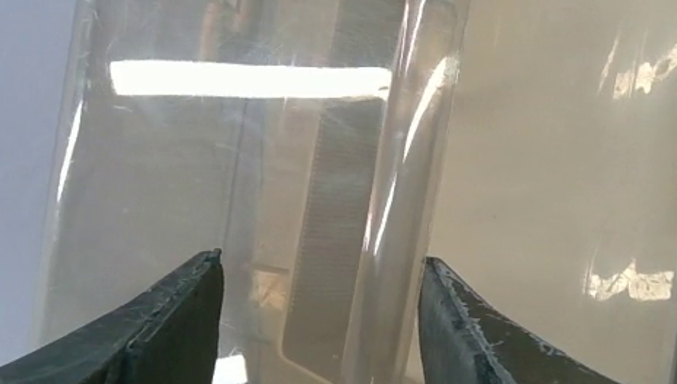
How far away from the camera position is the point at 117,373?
3.33 inches

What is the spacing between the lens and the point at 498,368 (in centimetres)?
8.4

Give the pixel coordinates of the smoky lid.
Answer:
(308, 29)

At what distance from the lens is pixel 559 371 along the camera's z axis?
0.083 meters

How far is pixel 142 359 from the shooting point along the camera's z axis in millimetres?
91

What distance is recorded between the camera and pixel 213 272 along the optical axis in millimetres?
135

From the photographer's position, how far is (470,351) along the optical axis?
9.3 cm

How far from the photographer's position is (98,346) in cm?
9.2
